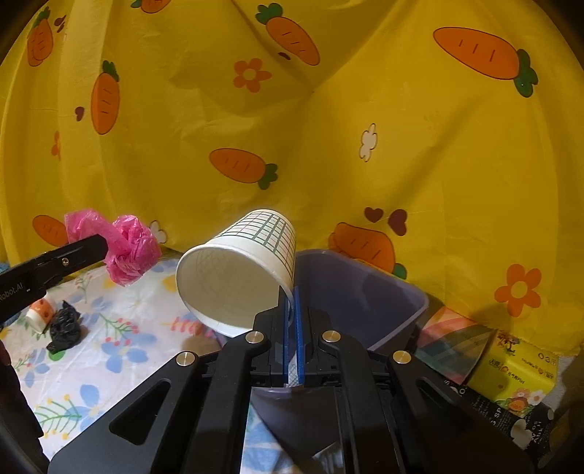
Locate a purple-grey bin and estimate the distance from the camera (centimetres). (365, 292), 33 centimetres
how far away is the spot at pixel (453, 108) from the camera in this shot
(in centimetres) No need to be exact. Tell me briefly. Somewhere near 21 centimetres.
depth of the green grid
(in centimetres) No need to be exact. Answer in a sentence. The depth is 15 centimetres.
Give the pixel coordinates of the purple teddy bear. I can't spot any purple teddy bear.
